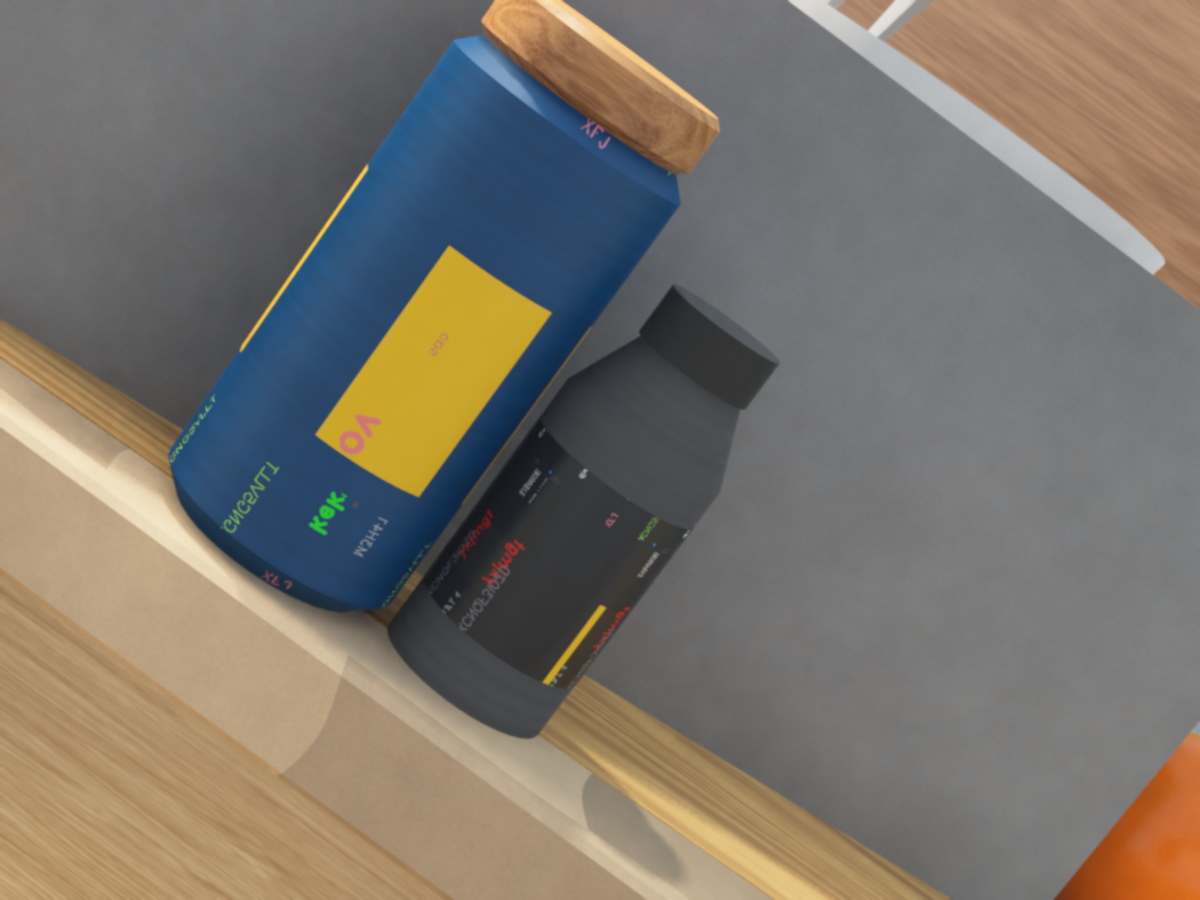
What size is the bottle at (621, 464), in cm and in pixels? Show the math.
True span ≈ 10.6 cm
Edges: (446, 700), (730, 319)
Span in the image = sqrt((730 - 446)^2 + (700 - 319)^2) = 475 px
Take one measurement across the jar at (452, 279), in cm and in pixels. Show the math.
True span ≈ 13.9 cm
Edges: (243, 567), (623, 45)
Span in the image = sqrt((623 - 243)^2 + (567 - 45)^2) = 646 px
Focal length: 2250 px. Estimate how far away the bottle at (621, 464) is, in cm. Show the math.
Depth = focal length * true span / span in the image = 2250 * 10.6 / 475 = 50.2 cm
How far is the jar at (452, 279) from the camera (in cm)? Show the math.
Depth = focal length * true span / span in the image = 2250 * 13.9 / 646 = 48.4 cm
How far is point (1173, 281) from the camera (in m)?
3.097
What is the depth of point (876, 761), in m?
0.613
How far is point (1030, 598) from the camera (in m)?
0.604
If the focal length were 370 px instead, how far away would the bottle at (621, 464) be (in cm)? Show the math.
Depth = focal length * true span / span in the image = 370 * 10.6 / 475 = 8.3 cm
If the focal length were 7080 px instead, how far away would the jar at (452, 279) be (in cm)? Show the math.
Depth = focal length * true span / span in the image = 7080 * 13.9 / 646 = 152.3 cm
